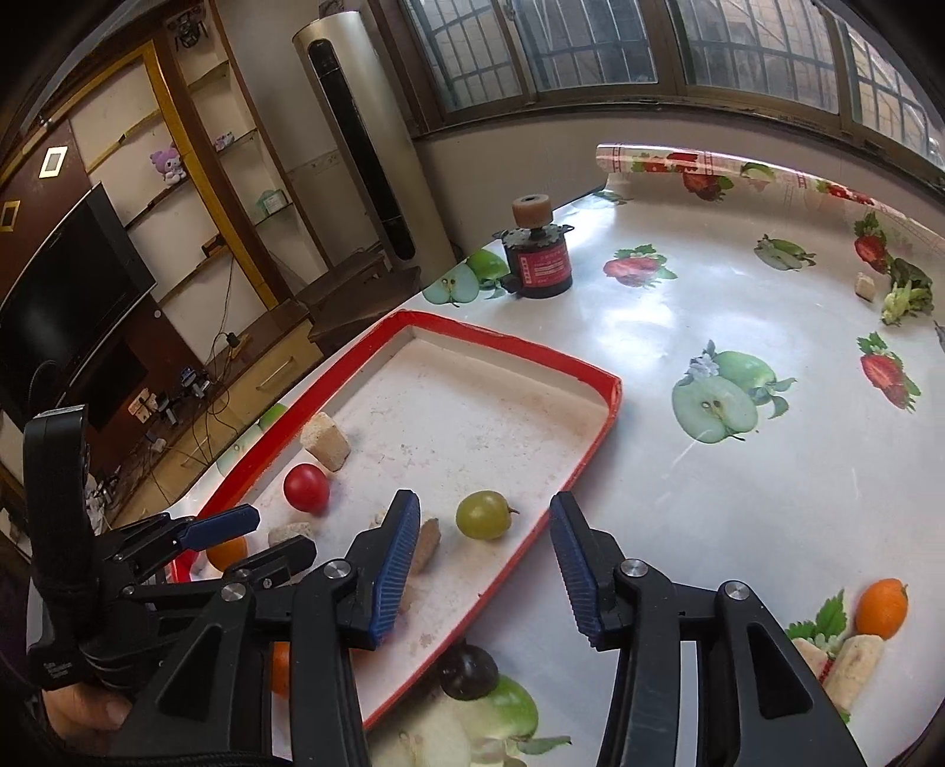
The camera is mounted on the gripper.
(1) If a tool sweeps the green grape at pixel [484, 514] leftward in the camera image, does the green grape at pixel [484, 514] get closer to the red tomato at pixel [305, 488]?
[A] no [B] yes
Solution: B
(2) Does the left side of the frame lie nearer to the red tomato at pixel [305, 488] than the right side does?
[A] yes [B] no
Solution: A
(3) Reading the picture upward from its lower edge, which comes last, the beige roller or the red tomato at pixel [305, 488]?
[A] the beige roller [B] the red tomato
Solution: A
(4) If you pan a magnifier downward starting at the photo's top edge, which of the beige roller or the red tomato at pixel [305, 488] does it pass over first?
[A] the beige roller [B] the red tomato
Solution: A
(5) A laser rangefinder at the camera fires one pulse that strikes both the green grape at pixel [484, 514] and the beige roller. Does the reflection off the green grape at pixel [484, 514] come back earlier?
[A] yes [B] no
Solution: A
